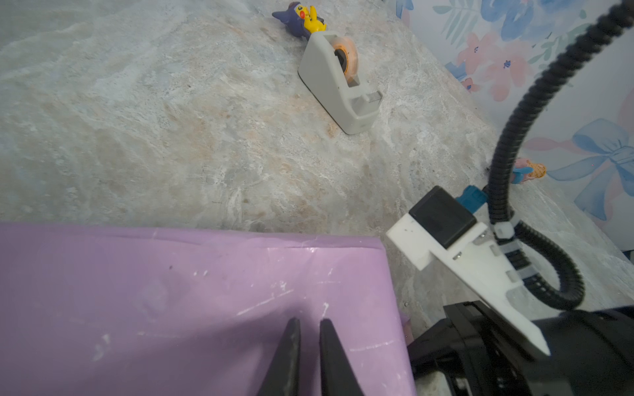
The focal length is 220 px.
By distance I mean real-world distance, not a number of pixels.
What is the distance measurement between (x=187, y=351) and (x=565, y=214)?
0.570 m

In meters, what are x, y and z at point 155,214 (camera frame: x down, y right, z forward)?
(0.008, -0.122, 0.173)

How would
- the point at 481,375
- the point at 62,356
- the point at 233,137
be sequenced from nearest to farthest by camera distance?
the point at 62,356
the point at 481,375
the point at 233,137

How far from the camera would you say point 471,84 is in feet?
1.666

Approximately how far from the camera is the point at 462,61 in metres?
0.505

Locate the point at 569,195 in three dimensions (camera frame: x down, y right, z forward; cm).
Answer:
(-1.4, 52.4, 45.2)

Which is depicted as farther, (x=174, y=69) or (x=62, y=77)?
(x=174, y=69)

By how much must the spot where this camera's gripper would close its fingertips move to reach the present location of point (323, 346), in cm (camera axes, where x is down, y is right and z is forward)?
(-0.5, 0.5, -1.8)

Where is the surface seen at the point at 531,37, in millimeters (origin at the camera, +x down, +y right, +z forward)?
(-289, 410, 415)

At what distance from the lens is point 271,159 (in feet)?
0.756

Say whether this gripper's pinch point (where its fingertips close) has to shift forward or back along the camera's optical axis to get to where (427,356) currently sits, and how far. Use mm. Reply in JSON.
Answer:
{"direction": "forward", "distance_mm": 43}

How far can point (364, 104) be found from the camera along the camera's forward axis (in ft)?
0.863

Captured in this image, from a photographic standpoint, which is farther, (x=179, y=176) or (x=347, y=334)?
(x=179, y=176)

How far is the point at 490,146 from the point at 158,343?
512 millimetres

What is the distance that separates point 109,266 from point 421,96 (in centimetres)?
46.0

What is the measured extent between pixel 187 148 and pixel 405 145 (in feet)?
0.897

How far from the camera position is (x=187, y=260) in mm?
94

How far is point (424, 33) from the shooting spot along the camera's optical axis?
1.772ft

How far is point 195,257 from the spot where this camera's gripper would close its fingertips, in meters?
0.057

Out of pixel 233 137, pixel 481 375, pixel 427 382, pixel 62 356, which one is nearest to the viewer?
pixel 62 356

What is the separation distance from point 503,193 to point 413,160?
195mm

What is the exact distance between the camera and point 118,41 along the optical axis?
9.14 inches

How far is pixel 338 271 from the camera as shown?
0.105 metres

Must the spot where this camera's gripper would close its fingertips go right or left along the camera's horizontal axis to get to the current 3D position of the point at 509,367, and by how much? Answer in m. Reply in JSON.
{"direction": "right", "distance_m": 0.101}

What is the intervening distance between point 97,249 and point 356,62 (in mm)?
285

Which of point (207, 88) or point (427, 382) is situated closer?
point (427, 382)

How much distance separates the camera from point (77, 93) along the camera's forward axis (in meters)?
0.194
